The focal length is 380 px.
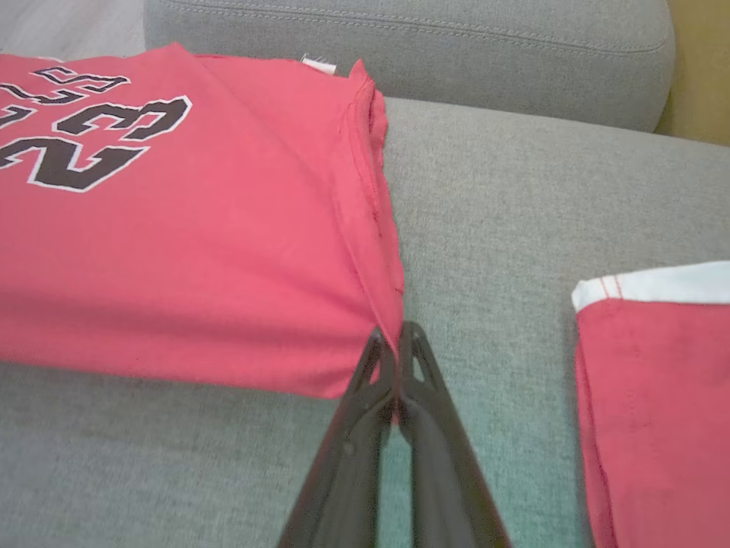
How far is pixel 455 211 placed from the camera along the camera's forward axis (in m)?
0.187

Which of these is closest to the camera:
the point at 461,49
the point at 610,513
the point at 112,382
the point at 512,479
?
the point at 610,513

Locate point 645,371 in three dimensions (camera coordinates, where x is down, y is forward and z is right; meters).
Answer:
(0.033, 0.118, 0.096)

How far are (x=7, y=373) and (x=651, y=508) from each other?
23.4 centimetres

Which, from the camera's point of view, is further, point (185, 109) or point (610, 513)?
point (185, 109)

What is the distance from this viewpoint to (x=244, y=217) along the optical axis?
157 mm

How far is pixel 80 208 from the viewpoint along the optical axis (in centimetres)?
16.4

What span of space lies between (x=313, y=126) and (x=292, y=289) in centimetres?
10.3

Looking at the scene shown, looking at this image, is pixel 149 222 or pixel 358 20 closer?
pixel 149 222

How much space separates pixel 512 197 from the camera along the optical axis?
193 millimetres

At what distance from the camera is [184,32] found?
1.256 ft

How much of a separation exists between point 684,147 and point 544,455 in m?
0.240

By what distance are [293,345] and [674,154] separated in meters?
0.266

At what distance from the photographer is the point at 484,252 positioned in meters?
0.173

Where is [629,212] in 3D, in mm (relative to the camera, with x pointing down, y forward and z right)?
(-33, 190, 140)

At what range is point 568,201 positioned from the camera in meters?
0.193

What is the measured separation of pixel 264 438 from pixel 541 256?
14.2cm

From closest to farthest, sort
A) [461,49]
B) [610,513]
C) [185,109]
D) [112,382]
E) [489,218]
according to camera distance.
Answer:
[610,513]
[112,382]
[489,218]
[185,109]
[461,49]

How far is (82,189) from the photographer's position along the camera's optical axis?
172mm

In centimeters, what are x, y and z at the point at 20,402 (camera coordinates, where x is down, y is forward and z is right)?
(4.8, 14.2, -13.1)

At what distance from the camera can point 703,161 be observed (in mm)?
224

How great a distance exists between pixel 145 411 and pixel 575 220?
20.9 centimetres

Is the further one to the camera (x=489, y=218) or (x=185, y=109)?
(x=185, y=109)
